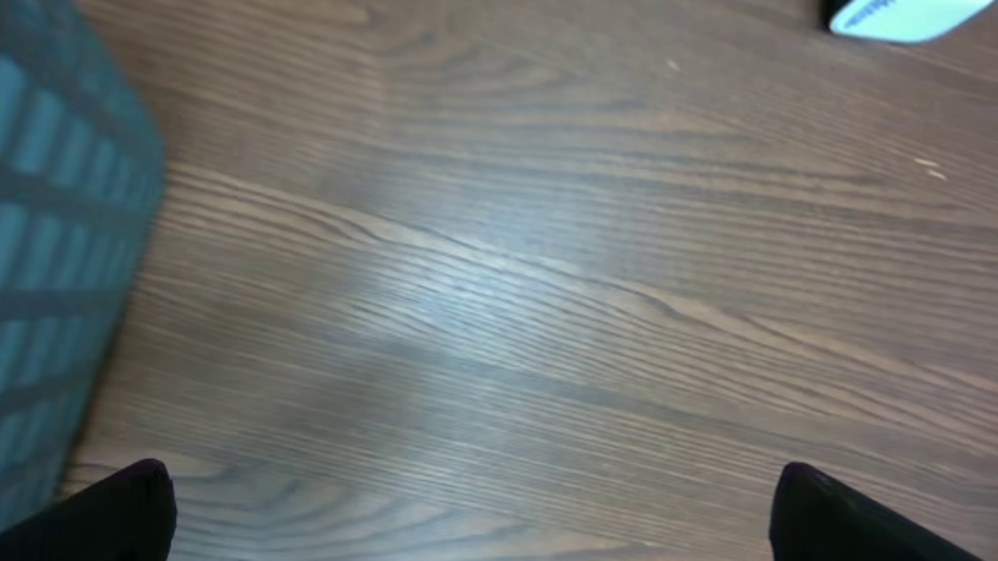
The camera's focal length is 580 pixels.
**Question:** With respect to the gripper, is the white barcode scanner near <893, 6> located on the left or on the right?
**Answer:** Right.

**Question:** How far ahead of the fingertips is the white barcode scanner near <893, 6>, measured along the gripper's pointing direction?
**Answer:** ~34.2 centimetres.

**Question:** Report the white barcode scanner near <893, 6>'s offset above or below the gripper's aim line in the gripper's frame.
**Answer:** Up 7.6 centimetres.

